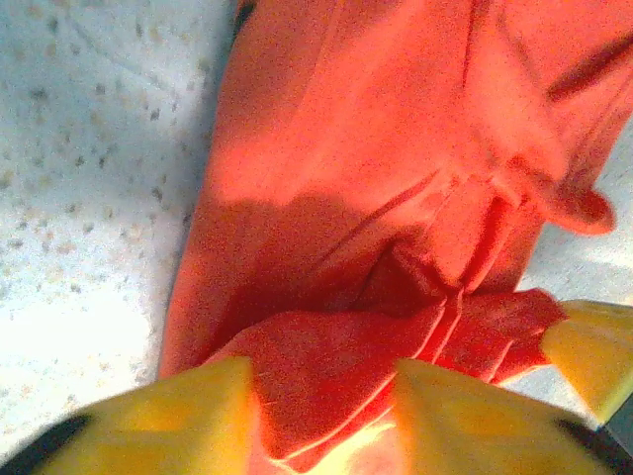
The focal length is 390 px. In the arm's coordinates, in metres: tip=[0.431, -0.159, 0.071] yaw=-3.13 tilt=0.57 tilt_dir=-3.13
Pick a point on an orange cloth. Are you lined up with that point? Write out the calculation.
Orange cloth: at (401, 142)
Going straight down, the gripper lands at: (244, 282)
Error right in the image: about 0.062 m
Error up in the image: about 0.039 m
Image right, in the arm's axes = (cos(yaw), sin(yaw)) = (cos(-3.13), sin(-3.13)) = (-1.000, -0.012)
Image up, in the arm's axes = (-sin(yaw), cos(yaw)) = (0.012, -1.000)
Move = error right * image right + error up * image up = 0.062 * (-1.000, -0.012) + 0.039 * (0.012, -1.000) = (-0.062, -0.040) m
New position = tip + move = (0.431, -0.159) + (-0.062, -0.040) = (0.369, -0.199) m
Distance to move = sqrt((-0.062)^2 + (-0.040)^2) = 0.074 m
Lined up (within 0.02 m)? 0.074 >= 0.02, so no
